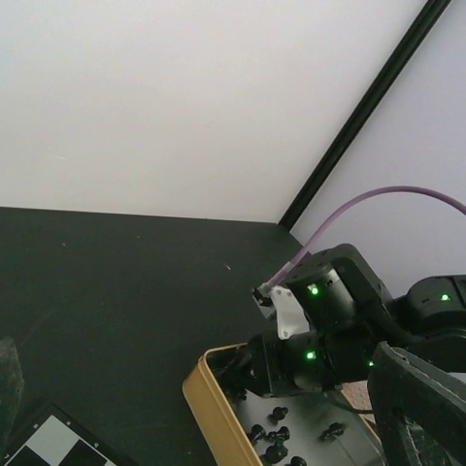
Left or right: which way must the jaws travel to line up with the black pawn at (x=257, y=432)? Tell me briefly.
Looks like right.
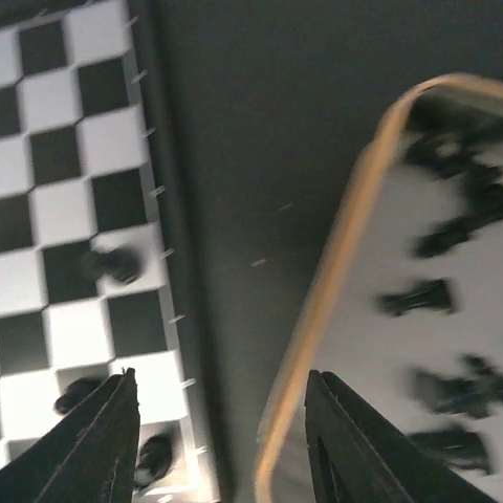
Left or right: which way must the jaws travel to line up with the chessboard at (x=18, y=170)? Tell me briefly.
Looks like left.
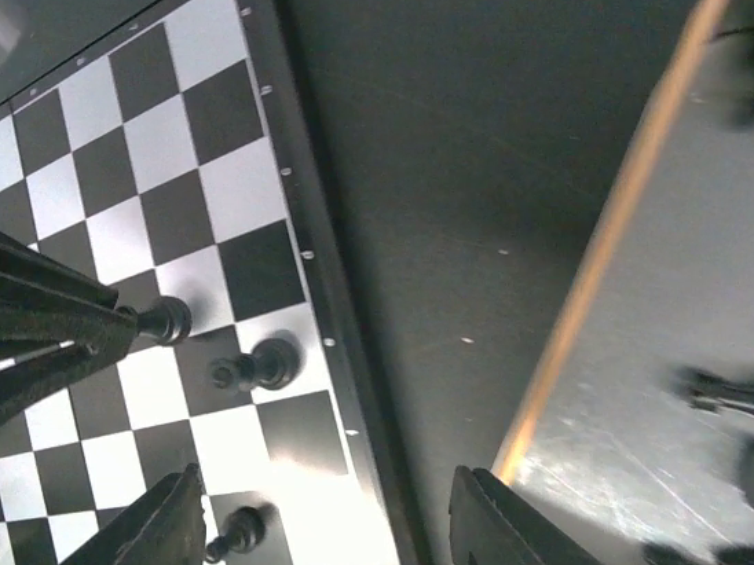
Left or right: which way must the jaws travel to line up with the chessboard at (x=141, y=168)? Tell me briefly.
Looks like left.
